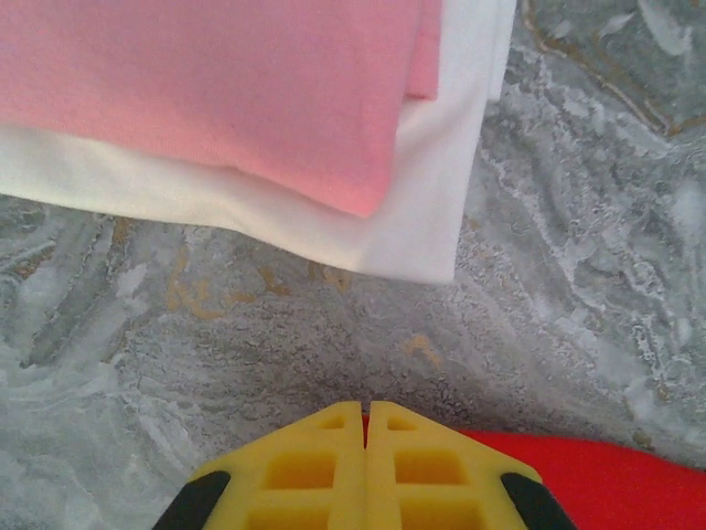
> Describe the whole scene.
Pink fabric lies on top of white fabric at the upper left of a grey, marble-patterned surface. At the bottom, the two yellow jaws of a gripper point into the view, and a piece of red fabric lies behind them and to the right.
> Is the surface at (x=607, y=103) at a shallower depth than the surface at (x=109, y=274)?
No.
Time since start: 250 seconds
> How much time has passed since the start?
250 seconds
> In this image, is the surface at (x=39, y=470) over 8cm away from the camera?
Yes.
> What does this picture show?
A yellow gripper is over a grey marbled surface with pink, white and red pieces of fabric on it.
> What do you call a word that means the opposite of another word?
It is called an antonym.
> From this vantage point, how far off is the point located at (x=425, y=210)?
Estimated at 13.4cm.
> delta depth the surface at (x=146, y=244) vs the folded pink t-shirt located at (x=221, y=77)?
3.2cm farther.
